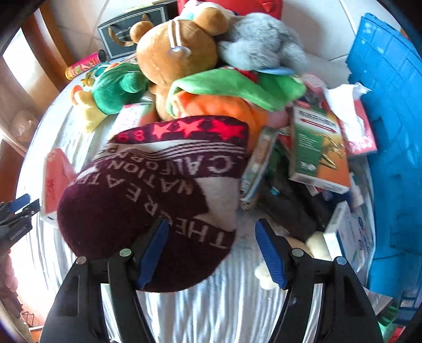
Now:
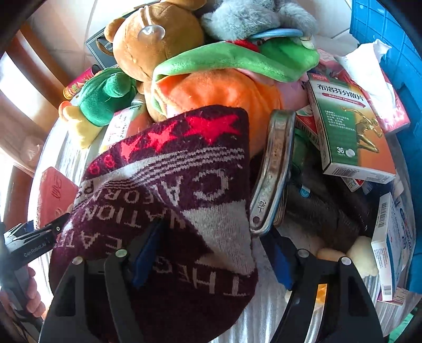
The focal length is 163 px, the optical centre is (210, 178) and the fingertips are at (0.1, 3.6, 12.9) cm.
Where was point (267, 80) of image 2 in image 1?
[259, 106]
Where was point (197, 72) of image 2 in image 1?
[210, 95]
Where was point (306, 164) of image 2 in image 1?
[278, 171]
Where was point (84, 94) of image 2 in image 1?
[100, 83]
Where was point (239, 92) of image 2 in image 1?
[238, 113]
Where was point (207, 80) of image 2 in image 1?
[216, 101]
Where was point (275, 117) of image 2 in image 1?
[264, 131]
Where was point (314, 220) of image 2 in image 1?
[280, 214]
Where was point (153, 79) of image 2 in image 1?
[171, 88]
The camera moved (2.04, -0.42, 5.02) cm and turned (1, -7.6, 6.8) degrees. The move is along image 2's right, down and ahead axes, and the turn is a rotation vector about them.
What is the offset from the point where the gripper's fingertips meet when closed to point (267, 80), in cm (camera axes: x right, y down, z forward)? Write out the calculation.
Same point in image 1: (259, 106)
Lens distortion: too large to triangulate
Estimated depth ≈ 11.7 cm
Right of the camera ≈ 4.9 cm
Down from the camera ≈ -8.6 cm
From the fingertips = (right, down, depth) - fingertips = (4.9, -8.6, 11.7) - (0.1, 3.6, 12.9) = (4.8, -12.2, -1.2) cm
Would closing now pinch that exact spot? no
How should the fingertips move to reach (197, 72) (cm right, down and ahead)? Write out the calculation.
Same point in image 1: (210, 95)
Lens distortion: noticeable, but triangulation still works here
Without the rotation = (210, 95) rotated by (-1, 7.6, -6.8) degrees = (222, 97)
Shift in x = 222 - 197 = 25 px
Pixels from centre = 222 - 210 = 12 px
Depth = (focal length × move right - pixels from centre × move ahead) / shift = (163 × 2.04 - 12 × 5.02) / 25 = (332.52 - 60.24) / 25 = 272.28 / 25 = 10.9 cm
Right of the camera ≈ -1.0 cm
Down from the camera ≈ -8.4 cm
From the fingertips = (right, down, depth) - fingertips = (-1.0, -8.4, 10.9) - (0.1, 3.6, 12.9) = (-1.1, -12.0, -2.0) cm
Would closing now pinch that exact spot? no
